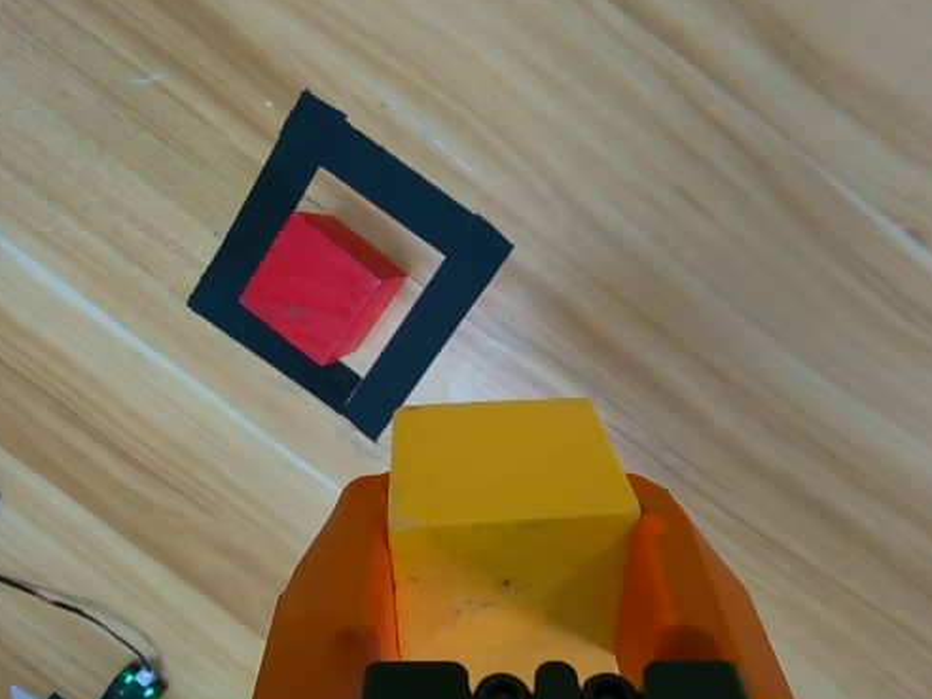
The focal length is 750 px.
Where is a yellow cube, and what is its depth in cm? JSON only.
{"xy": [512, 501], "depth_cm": 12.8}
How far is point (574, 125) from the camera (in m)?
0.28
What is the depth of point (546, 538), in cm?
12.7
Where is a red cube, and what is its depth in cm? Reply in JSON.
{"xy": [322, 286], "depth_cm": 25.6}
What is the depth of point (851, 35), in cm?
25.3
